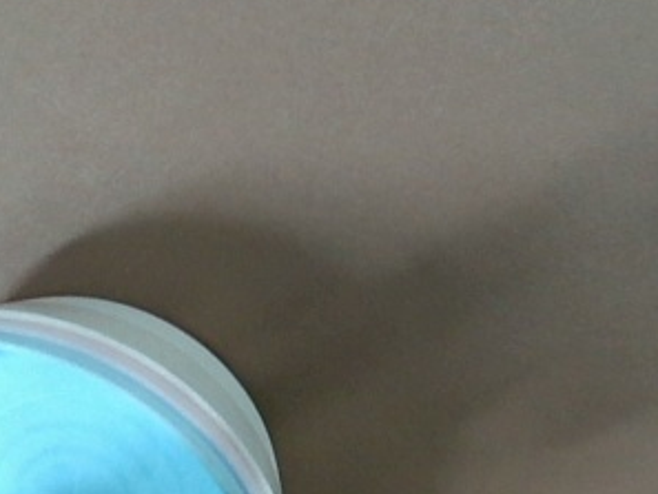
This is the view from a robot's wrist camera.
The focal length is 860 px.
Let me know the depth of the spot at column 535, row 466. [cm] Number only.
20.1
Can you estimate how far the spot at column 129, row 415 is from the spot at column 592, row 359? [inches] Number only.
4.3
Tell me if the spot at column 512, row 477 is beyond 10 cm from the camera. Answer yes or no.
yes
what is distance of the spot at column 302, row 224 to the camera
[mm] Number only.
197
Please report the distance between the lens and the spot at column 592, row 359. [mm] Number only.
194
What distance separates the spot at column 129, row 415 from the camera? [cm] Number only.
20.7
